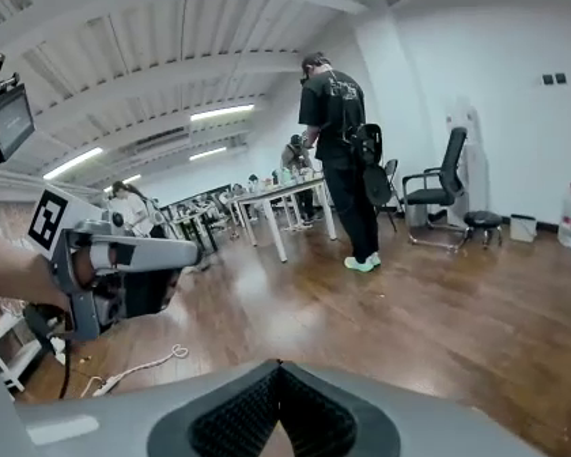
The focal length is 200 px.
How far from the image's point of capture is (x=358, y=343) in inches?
32.58

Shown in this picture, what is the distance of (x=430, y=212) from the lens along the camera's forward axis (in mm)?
1935

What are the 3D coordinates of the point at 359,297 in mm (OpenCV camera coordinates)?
(459, 411, 1166)

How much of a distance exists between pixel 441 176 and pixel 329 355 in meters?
1.40

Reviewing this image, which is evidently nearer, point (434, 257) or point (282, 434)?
point (282, 434)

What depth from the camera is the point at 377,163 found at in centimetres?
123.2

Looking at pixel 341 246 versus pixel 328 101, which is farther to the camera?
pixel 341 246

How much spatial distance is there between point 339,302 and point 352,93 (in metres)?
1.30

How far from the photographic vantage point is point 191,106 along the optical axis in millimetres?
3586

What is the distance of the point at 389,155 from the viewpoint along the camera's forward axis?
219.2cm

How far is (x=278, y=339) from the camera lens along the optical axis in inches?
39.91

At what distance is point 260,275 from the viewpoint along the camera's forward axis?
1.95 m

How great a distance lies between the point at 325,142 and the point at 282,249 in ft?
3.74

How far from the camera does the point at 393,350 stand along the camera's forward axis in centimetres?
72.2

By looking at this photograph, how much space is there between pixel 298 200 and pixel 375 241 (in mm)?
2254

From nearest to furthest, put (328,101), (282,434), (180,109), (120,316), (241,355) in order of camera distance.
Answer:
(120,316) < (282,434) < (241,355) < (328,101) < (180,109)

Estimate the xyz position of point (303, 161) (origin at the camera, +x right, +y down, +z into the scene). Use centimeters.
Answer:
(26.9, -100.0, 302.4)

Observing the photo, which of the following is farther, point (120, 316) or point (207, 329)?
point (207, 329)

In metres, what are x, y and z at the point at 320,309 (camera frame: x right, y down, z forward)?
(0.213, 0.486, 1.165)

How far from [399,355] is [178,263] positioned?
91.7cm

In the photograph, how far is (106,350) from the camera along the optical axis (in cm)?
129.9

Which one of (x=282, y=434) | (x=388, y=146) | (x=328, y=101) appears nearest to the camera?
(x=282, y=434)

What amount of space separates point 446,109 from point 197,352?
9.003ft
